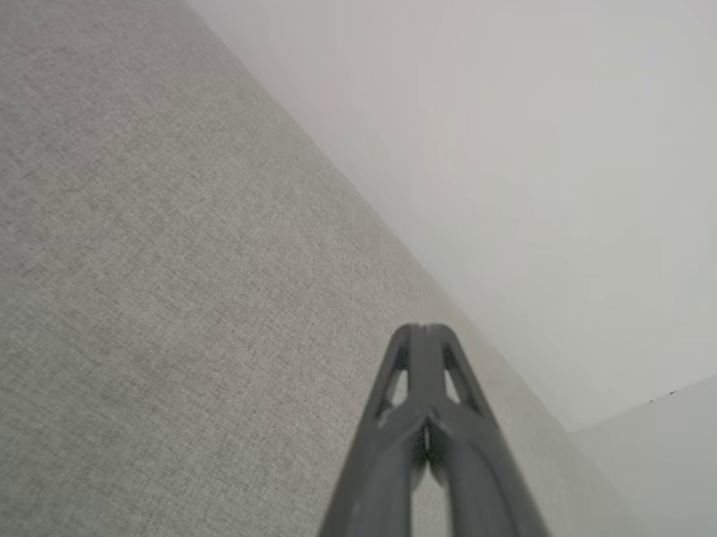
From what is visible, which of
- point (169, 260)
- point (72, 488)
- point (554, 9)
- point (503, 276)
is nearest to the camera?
point (72, 488)

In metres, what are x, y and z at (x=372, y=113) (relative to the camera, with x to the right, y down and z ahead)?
(0.017, -0.172, 0.553)

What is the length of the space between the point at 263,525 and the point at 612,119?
0.515 m

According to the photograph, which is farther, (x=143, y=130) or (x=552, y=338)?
(x=552, y=338)

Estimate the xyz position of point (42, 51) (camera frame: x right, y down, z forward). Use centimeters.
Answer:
(-14.2, -9.8, 23.9)

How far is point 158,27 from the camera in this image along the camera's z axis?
329mm

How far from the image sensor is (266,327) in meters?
0.244

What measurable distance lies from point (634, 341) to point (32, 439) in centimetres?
73.5

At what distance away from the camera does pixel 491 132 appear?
54.4cm

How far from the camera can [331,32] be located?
20.12 inches

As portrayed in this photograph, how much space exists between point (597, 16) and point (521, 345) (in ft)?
1.490

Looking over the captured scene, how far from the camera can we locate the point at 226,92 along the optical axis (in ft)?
1.136

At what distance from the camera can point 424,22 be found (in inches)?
19.34

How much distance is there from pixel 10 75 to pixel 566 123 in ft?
1.598

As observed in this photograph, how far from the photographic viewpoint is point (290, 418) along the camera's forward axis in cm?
22.6

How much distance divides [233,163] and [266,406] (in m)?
0.147

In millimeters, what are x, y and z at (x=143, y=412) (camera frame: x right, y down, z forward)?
(-74, 50, 184)

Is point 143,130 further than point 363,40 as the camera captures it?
No

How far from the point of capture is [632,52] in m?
0.467

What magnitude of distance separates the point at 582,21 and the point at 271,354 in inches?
17.54

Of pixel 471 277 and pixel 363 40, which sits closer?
pixel 363 40

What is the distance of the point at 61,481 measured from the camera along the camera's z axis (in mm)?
160

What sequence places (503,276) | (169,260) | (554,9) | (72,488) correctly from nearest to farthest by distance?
1. (72,488)
2. (169,260)
3. (554,9)
4. (503,276)
